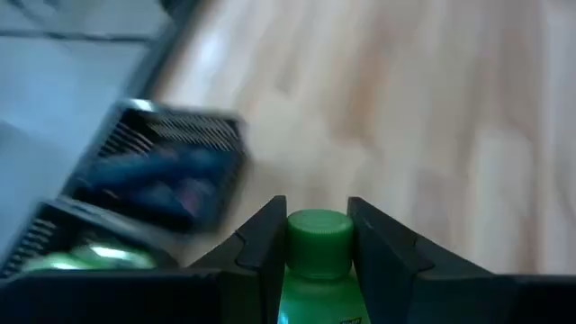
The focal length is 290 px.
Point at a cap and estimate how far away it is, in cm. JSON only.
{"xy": [320, 228], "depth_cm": 8.7}
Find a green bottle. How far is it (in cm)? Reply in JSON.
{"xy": [322, 300], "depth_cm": 8.4}
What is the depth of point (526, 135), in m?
0.227
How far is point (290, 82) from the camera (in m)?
0.315
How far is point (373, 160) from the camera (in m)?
0.254
